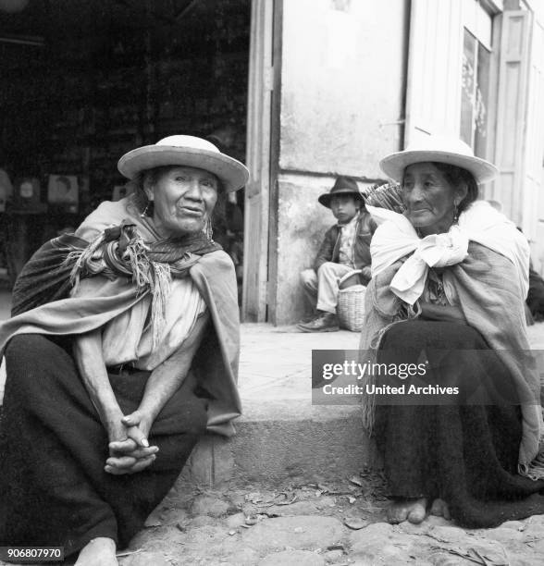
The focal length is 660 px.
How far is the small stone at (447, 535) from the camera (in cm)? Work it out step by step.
Edges: (427, 533), (467, 535)
Physical span ≈ 13.2 cm
Span in pixels = sqrt((467 - 427)^2 + (535 - 533)^2) = 40 px
Distance = focal length * physical span / span in pixels = 660 * 13.2 / 40 = 217.8 cm
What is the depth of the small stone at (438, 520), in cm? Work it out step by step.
Edges: (425, 520), (453, 525)
Physical span ≈ 10.0 cm
Span in pixels = sqrt((453 - 425)^2 + (525 - 520)^2) = 28 px
Distance = focal length * physical span / span in pixels = 660 * 10.0 / 28 = 235.7 cm
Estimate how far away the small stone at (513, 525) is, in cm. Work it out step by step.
Edges: (499, 527), (526, 525)
Physical span ≈ 9.1 cm
Span in pixels = sqrt((526 - 499)^2 + (527 - 525)^2) = 27 px
Distance = focal length * physical span / span in pixels = 660 * 9.1 / 27 = 222.4 cm
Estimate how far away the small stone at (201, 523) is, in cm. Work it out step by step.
Edges: (185, 527), (216, 522)
Physical span ≈ 11.5 cm
Span in pixels = sqrt((216 - 185)^2 + (527 - 522)^2) = 31 px
Distance = focal length * physical span / span in pixels = 660 * 11.5 / 31 = 244.8 cm
